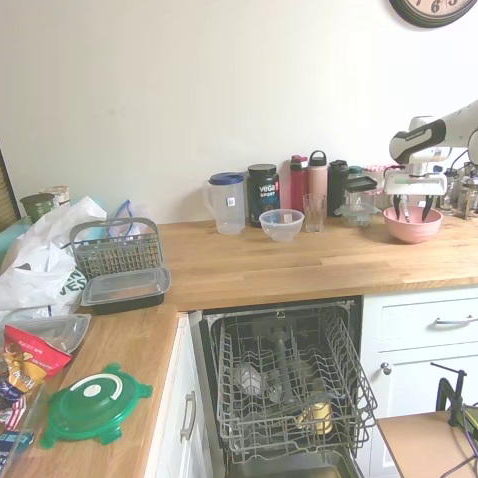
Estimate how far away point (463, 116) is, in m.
0.936
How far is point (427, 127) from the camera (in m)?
1.025
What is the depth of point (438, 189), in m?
1.303
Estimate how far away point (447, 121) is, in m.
0.976
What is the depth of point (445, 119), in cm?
98.2
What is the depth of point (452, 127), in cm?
96.5
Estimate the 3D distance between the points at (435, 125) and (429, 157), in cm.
17.4
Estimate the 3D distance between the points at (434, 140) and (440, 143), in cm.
1.7
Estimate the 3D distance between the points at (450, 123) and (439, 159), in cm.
21.3
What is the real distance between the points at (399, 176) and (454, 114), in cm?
35.1
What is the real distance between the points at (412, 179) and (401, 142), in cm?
21.1
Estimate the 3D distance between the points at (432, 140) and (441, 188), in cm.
33.8
